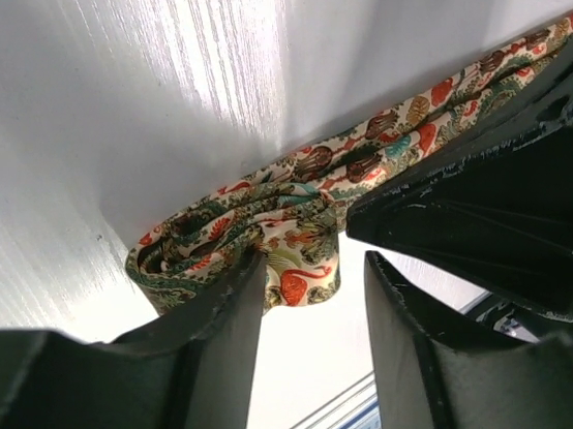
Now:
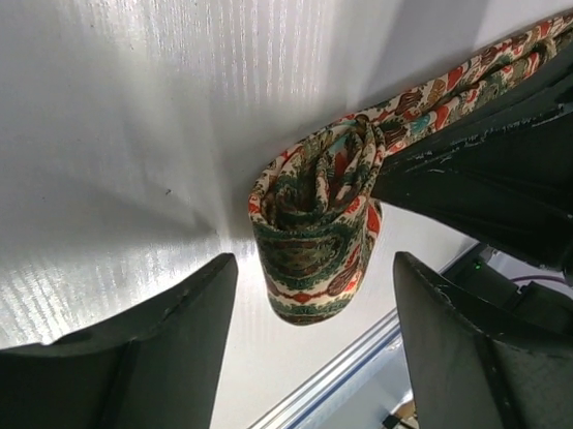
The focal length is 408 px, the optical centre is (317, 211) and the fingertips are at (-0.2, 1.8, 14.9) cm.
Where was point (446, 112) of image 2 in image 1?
[433, 130]
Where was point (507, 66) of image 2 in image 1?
[524, 69]
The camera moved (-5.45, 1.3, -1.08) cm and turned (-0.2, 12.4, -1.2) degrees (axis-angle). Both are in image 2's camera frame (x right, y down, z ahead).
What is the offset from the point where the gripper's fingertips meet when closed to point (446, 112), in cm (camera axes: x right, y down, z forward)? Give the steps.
In image 1: (433, 130)
Lens distortion: small
Corrected for the turn = (433, 130) rotated by (0.2, -12.4, 1.2) degrees = (343, 133)
Parallax in x = 343 - 446 = -103 px
Pixels from centre = 343 - 317 = 26 px
Depth = (focal length * move right - pixels from centre * move ahead) / parallax = (408 * (-5.45) - 26 * (-1.08)) / (-103) = (-2223.6 - (-28.08)) / (-103) = -2195.52 / (-103) = 21.3 cm
Right of the camera = (x - centre x) * depth / focal length = (446 - 317) * 21.3 / 408 = 6.7 cm
Down from the camera = (y - centre y) * depth / focal length = (112 - 211) * 21.3 / 408 = -5.2 cm
From the fingertips = (right, down, depth) - fingertips = (6.7, -5.2, 21.3) - (-0.2, 1.8, 14.9) = (6.9, -7.0, 6.4) cm
Between the fingers? no
